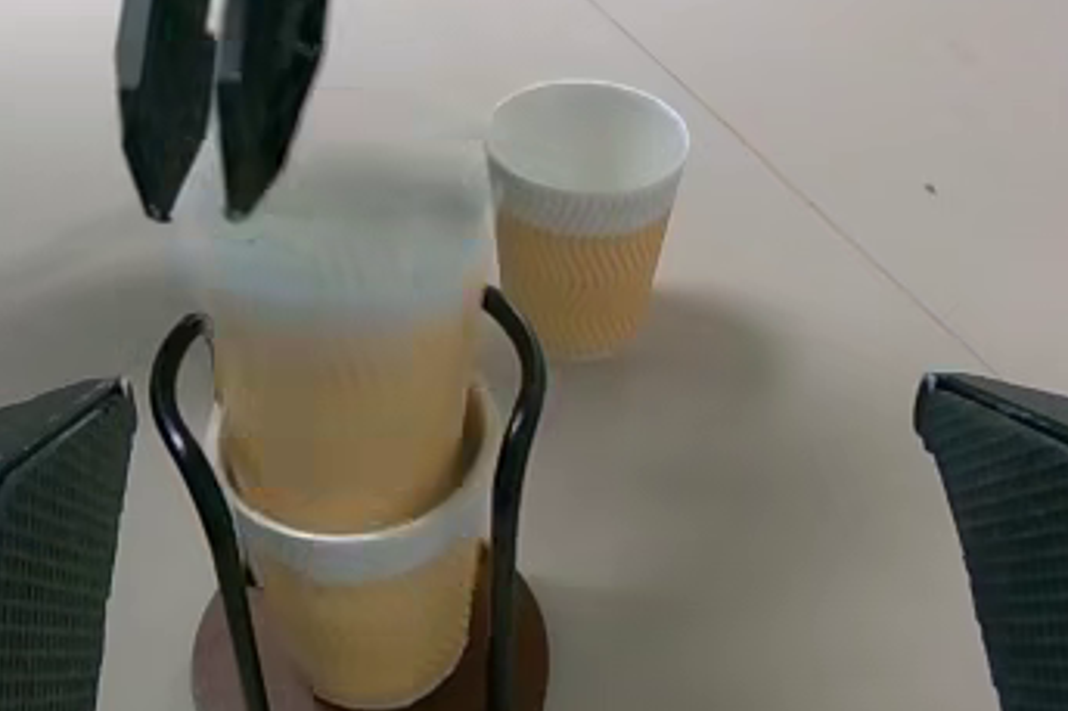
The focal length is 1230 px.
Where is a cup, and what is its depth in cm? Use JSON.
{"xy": [588, 156], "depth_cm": 45.6}
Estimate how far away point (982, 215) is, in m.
0.53
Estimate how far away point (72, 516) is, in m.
0.09
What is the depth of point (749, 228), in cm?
52.0
